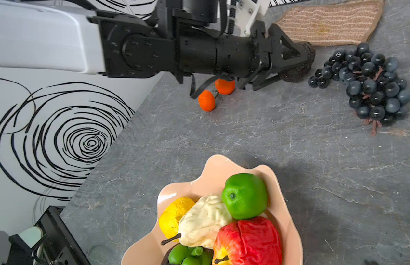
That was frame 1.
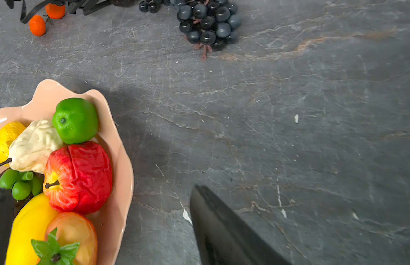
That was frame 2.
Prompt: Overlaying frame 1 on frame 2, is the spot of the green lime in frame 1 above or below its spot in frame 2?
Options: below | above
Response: below

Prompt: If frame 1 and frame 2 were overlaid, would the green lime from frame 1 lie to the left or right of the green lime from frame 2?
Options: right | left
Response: right

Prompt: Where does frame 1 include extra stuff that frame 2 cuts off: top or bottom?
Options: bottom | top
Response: top

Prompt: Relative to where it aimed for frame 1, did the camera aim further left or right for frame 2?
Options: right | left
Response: right

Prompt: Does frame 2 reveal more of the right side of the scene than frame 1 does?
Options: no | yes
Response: yes

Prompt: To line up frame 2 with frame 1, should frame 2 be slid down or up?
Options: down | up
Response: down

